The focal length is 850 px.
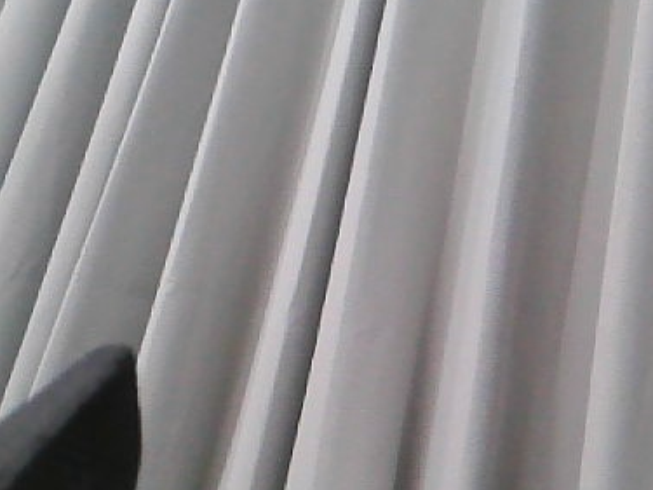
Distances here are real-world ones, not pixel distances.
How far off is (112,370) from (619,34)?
26.02 inches

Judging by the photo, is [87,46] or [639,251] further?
[87,46]

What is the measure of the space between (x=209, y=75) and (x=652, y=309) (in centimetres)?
49.2

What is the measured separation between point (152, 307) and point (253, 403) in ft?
0.564

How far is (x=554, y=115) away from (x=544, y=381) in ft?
0.709

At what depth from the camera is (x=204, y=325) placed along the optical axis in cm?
78.9

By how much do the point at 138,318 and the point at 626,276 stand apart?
462 mm

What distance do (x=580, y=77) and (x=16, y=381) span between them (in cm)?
57.6

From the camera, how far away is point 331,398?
692mm

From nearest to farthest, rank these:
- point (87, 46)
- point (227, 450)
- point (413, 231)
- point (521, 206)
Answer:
point (521, 206) < point (413, 231) < point (227, 450) < point (87, 46)

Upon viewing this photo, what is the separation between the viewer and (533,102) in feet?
2.249

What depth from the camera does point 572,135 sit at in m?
0.688

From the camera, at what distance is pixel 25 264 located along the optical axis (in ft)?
2.921

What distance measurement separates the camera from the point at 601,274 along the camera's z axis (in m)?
0.640

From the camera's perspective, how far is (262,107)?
2.654ft

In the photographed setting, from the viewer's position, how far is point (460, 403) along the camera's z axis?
66.5 cm

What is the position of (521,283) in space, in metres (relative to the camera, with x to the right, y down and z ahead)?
(0.156, 0.031, 0.674)

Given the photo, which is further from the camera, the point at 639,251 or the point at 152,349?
the point at 152,349

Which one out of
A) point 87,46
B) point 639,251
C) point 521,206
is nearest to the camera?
point 639,251

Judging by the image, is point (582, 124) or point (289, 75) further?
point (289, 75)

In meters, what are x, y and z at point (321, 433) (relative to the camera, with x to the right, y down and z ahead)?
(-0.003, 0.145, 0.686)

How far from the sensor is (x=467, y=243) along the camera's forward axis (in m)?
0.704

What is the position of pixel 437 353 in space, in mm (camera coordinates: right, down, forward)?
(93, 90, 714)
